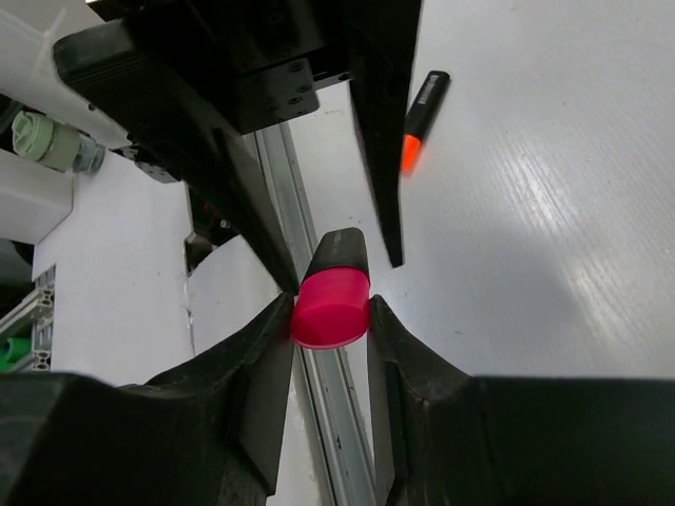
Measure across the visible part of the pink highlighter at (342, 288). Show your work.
Real size ≈ 2.4 cm
Opposite edges: (299, 287), (368, 289)
Size in the image = sqrt((368 - 299)^2 + (289 - 287)^2) = 69 px
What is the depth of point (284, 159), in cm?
50.7
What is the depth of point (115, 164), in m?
0.75
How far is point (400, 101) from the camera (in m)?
0.13
